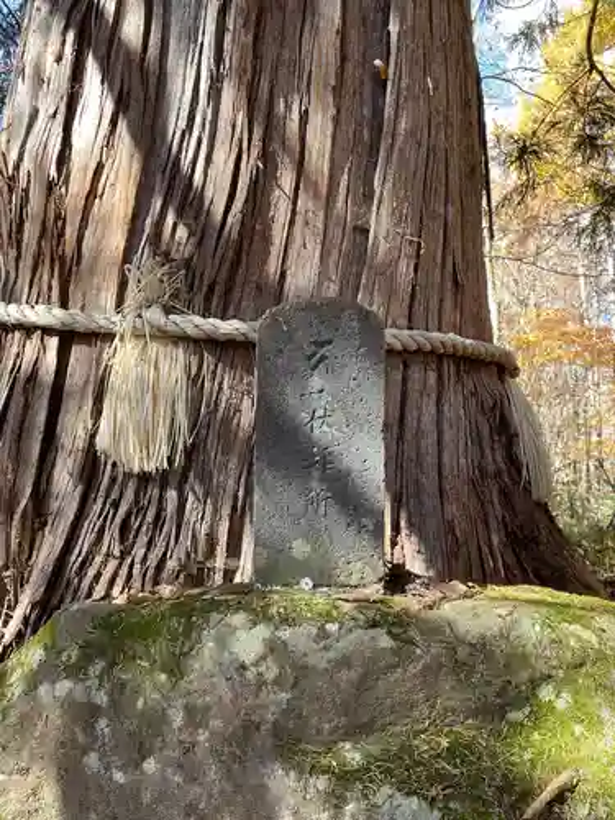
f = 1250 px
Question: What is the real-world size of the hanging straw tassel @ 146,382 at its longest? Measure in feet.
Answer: Looks like 1.6 ft.

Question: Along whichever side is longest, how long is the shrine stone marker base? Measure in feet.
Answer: About 1.9 ft.

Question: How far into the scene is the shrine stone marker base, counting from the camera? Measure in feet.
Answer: Somewhere near 8.5 ft.

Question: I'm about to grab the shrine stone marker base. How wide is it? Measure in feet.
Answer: I'd say 0.9 ft.

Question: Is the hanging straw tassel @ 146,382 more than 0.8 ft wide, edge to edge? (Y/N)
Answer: N

